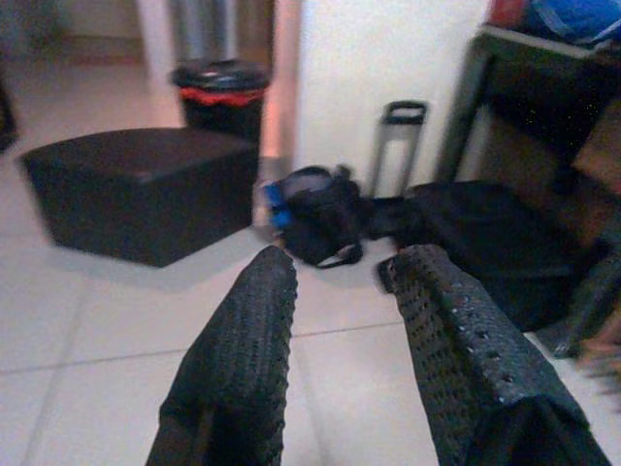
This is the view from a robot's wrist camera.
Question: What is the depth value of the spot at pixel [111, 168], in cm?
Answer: 99.3

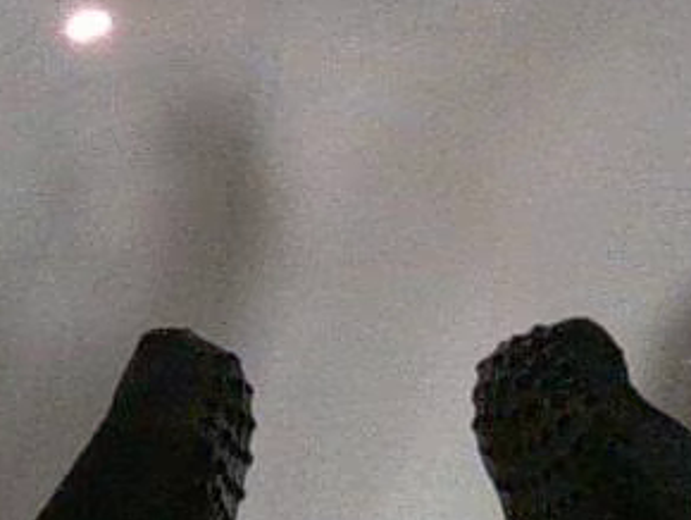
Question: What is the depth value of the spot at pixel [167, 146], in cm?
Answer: 67.2

